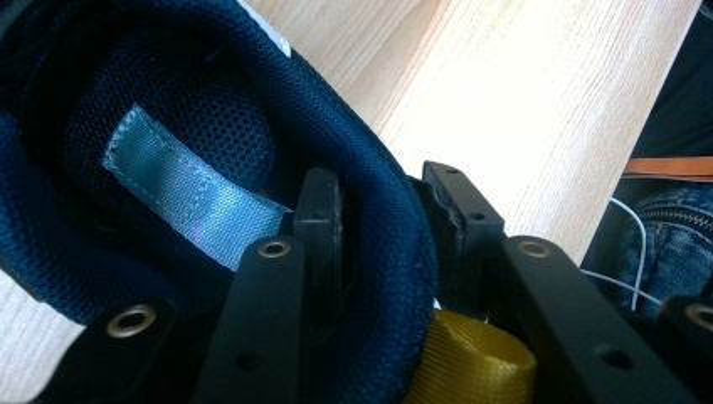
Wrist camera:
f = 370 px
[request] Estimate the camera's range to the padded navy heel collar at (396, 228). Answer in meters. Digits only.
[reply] 0.087
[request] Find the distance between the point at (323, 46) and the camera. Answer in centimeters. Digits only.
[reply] 16.4
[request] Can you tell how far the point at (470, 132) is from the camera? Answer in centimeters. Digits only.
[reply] 16.8
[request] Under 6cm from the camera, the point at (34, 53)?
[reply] Nope
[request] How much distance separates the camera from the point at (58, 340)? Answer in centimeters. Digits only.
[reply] 13.9
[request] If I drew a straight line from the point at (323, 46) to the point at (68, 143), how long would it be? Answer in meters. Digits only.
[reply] 0.107
